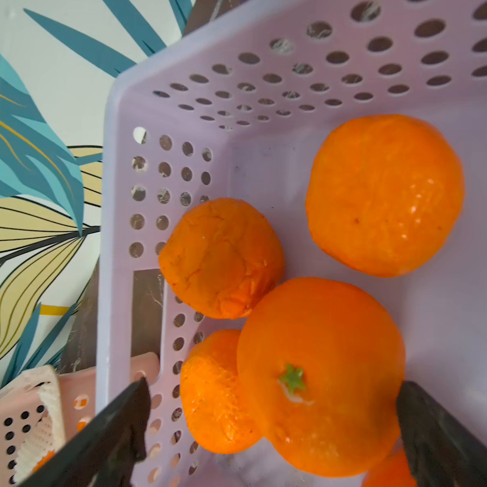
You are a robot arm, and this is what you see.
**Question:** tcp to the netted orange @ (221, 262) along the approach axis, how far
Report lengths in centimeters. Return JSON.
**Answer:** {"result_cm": 5.0}

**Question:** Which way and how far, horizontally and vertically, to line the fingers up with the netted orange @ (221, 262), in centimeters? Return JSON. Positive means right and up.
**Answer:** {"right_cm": -2.4, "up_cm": 2.0}

